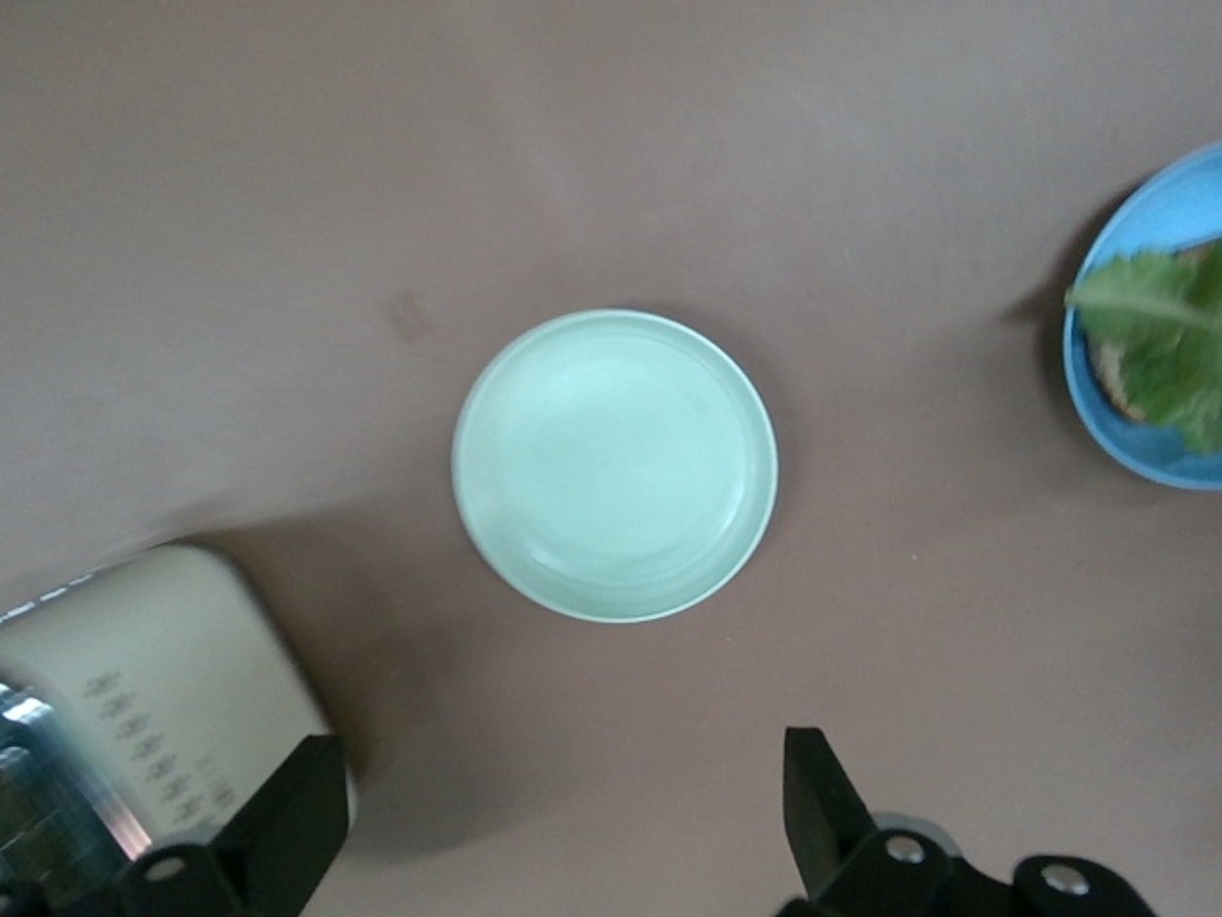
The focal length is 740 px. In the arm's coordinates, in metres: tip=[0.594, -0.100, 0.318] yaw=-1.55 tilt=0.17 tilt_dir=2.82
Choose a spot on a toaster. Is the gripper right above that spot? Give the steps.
Toaster: at (153, 707)
Where the gripper would land: (629, 443)
Offset right in the picture: about -0.247 m
Offset up in the picture: about -0.115 m
Picture right, in the arm's axes = (cos(yaw), sin(yaw)) = (cos(-1.55), sin(-1.55)) = (0.021, -1.000)
Picture up, in the arm's axes = (-sin(yaw), cos(yaw)) = (1.000, 0.021)
Move = offset right * picture right + offset up * picture up = -0.247 * (0.021, -1.000) + (-0.115) * (1.000, 0.021) = (-0.120, 0.245) m
New position = tip + move = (0.594, -0.100) + (-0.120, 0.245) = (0.474, 0.145) m
Distance to move = sqrt((-0.120)^2 + 0.245^2) = 0.273 m
Lined up (within 0.02 m)? 0.273 >= 0.02, so no
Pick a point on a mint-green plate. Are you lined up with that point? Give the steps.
Mint-green plate: at (615, 465)
Where the gripper would land: (629, 443)
Offset right in the picture: about -0.008 m
Offset up in the picture: about -0.015 m
Picture right, in the arm's axes = (cos(yaw), sin(yaw)) = (cos(-1.55), sin(-1.55)) = (0.021, -1.000)
Picture up, in the arm's axes = (-sin(yaw), cos(yaw)) = (1.000, 0.021)
Move = offset right * picture right + offset up * picture up = -0.008 * (0.021, -1.000) + (-0.015) * (1.000, 0.021) = (-0.015, 0.008) m
New position = tip + move = (0.594, -0.100) + (-0.015, 0.008) = (0.579, -0.092) m
Distance to move = sqrt((-0.015)^2 + 0.008^2) = 0.017 m
Lined up (within 0.02 m)? 0.017 < 0.02, so yes
